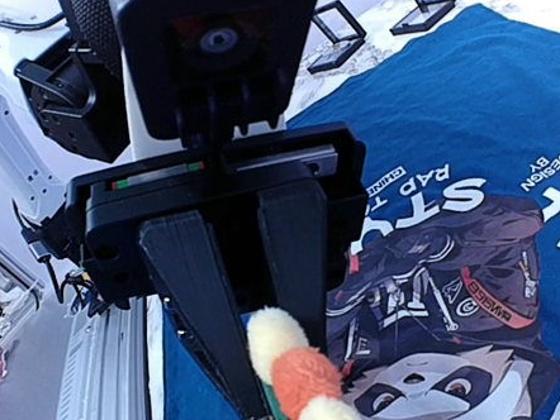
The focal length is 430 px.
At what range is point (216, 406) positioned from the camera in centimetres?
24.7

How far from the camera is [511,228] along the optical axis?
0.204 metres

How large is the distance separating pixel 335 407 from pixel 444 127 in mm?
283

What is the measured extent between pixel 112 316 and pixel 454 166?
0.421 meters

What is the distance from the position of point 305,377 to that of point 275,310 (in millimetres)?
20

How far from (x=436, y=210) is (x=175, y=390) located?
0.706ft

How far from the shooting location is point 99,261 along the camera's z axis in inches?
4.88

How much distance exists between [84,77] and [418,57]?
1.146 ft

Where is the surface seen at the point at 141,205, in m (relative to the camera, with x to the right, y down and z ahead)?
(-0.040, -0.002, 0.122)

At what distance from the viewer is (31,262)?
78.3 centimetres

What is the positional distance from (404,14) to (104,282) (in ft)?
1.954

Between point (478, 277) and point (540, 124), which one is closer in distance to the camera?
point (478, 277)

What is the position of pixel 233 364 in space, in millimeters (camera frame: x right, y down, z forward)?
(-12, 38, 101)

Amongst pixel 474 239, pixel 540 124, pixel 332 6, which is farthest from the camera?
pixel 332 6

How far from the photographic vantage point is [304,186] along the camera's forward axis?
0.126 m

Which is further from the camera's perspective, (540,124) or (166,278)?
(540,124)

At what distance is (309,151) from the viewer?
0.146 m

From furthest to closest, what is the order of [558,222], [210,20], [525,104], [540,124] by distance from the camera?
[525,104], [540,124], [558,222], [210,20]

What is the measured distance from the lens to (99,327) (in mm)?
492

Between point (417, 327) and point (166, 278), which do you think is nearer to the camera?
point (166, 278)

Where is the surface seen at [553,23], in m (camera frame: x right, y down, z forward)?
(0.250, -0.179, 0.321)

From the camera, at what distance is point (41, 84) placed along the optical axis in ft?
0.693

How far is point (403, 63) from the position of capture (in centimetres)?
44.0
